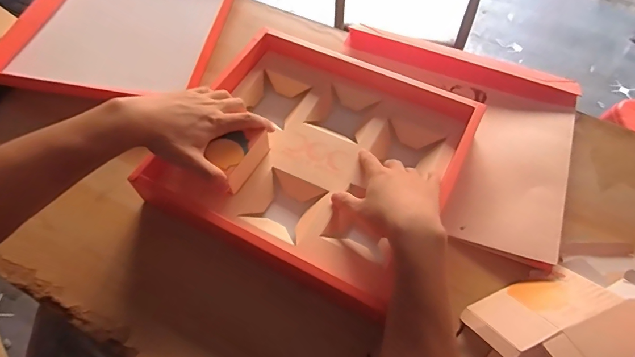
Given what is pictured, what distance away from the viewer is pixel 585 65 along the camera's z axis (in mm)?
1807

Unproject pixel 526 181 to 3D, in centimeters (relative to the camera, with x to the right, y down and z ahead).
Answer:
(28.0, 0.4, 55.3)

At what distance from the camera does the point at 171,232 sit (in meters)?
0.51

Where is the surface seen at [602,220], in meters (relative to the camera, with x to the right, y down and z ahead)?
(0.367, 0.054, 0.530)

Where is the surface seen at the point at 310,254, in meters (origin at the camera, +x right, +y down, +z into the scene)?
(-0.008, 0.089, 0.478)

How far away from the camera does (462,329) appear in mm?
456

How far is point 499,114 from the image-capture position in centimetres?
62.2

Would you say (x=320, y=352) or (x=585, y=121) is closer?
(x=320, y=352)

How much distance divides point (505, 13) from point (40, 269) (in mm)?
2141

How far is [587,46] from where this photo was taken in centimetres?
188.1

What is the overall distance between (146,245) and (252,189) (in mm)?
147

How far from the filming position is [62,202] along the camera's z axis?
22.10 inches

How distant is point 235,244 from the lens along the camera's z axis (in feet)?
1.61

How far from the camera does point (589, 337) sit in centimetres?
39.8

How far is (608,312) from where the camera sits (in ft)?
1.35

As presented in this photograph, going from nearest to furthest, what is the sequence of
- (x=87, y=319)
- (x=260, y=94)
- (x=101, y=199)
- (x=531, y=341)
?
(x=531, y=341) < (x=87, y=319) < (x=101, y=199) < (x=260, y=94)

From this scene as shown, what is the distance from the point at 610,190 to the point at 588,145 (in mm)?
71

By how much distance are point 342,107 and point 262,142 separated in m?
0.14

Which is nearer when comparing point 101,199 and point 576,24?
point 101,199

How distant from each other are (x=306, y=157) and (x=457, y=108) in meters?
0.22

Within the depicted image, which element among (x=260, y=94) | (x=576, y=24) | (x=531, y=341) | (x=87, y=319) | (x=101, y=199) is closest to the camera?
(x=531, y=341)

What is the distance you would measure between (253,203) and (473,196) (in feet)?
0.95

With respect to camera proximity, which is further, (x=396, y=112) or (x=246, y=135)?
(x=396, y=112)
